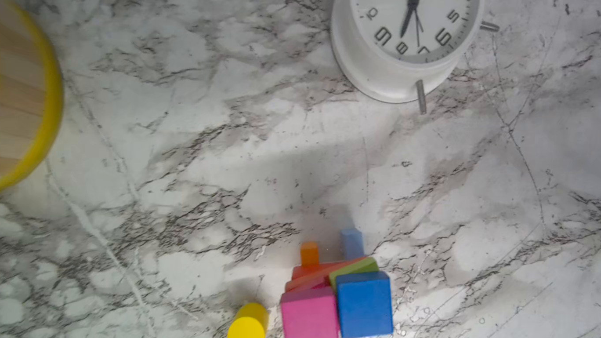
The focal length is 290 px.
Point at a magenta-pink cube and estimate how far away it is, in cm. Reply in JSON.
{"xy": [308, 307], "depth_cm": 16.1}
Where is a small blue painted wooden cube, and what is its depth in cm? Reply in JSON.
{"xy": [364, 291], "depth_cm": 16.2}
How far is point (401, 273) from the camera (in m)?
0.269
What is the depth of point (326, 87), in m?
0.260
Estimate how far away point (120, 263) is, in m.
0.256
